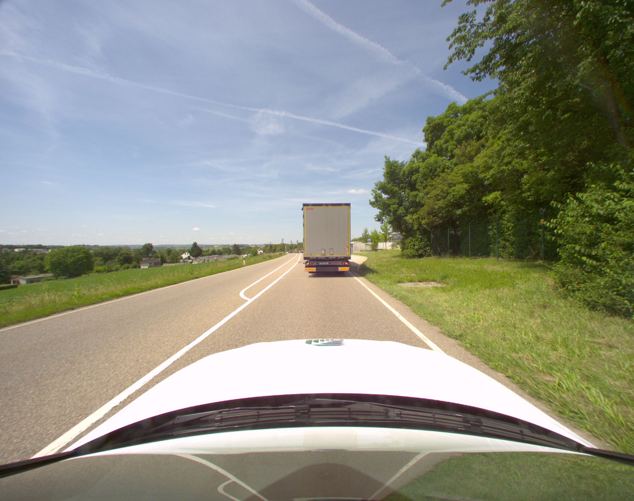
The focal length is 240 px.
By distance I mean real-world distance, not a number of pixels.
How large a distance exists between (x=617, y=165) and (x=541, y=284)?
3272 millimetres

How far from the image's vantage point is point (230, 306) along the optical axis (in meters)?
6.45

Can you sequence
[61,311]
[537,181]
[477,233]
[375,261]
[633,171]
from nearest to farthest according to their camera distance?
[633,171], [61,311], [537,181], [477,233], [375,261]

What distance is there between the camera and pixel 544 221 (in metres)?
6.30

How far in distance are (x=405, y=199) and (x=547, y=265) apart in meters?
17.7

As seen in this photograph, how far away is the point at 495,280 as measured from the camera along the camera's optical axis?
8.38m

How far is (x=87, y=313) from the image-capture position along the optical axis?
6273mm

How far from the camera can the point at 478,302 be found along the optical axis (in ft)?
18.9

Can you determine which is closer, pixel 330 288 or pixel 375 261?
pixel 330 288

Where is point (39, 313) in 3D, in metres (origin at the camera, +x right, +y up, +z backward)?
(-7.46, -1.67, -6.27)

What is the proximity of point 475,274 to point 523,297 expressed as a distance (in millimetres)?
3989

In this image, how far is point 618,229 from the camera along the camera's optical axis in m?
4.60

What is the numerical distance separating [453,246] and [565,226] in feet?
55.6

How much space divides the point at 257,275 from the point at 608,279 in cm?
1372

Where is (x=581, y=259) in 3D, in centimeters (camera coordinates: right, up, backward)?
(528, -22, -483)

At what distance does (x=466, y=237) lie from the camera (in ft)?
59.0

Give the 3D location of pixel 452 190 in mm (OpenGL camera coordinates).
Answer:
(8259, 3667, -14988)

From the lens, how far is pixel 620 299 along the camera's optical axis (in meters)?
4.27

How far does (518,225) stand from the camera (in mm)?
13215

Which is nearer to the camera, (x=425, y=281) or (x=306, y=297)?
(x=306, y=297)

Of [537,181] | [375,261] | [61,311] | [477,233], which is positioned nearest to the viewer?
[61,311]

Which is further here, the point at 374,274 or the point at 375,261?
the point at 375,261

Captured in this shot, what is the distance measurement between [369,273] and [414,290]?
5.12 meters
